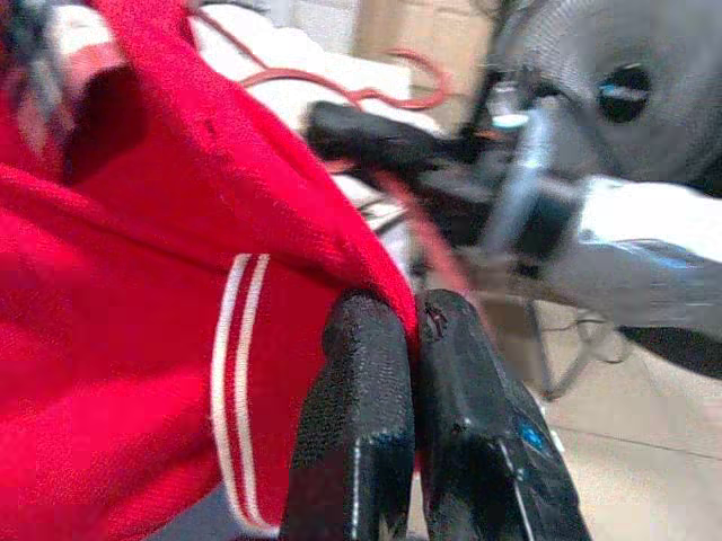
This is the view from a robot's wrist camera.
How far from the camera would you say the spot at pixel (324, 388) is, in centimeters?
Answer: 6.7
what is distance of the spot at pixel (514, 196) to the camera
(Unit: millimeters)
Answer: 202
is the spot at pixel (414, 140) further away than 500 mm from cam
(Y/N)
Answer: N
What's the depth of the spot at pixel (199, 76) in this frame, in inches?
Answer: 3.7
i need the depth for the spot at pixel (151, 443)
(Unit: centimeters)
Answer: 12.5
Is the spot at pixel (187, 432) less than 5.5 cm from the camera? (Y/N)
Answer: N
